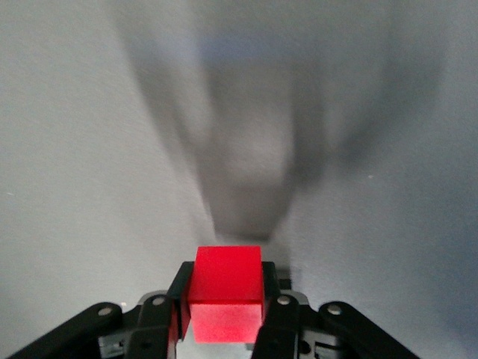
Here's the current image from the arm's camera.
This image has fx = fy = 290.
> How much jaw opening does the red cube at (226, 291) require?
~3.4 cm
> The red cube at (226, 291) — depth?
~13.2 cm
